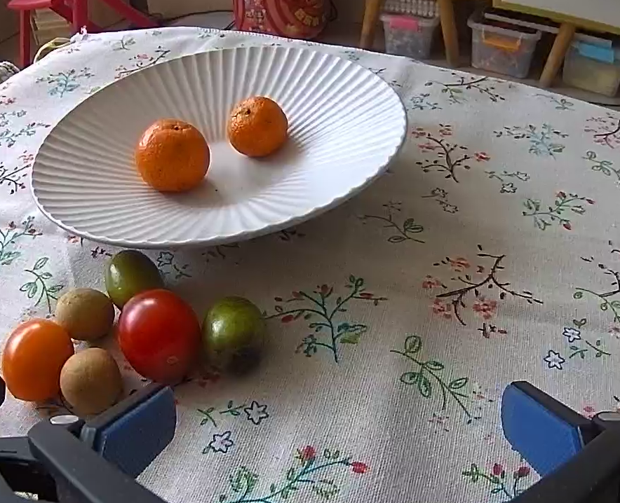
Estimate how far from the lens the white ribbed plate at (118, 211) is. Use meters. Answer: Approximately 0.254 meters.
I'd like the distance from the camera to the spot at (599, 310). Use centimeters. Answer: Estimated at 22.0 centimeters.
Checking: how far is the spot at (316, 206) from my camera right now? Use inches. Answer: The spot at (316, 206) sits about 8.7 inches away.
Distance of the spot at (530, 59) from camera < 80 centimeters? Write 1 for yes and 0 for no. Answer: 0
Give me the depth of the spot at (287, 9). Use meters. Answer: Roughly 1.211 meters.
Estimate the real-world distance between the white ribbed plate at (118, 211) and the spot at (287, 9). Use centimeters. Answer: roughly 112.4 centimeters
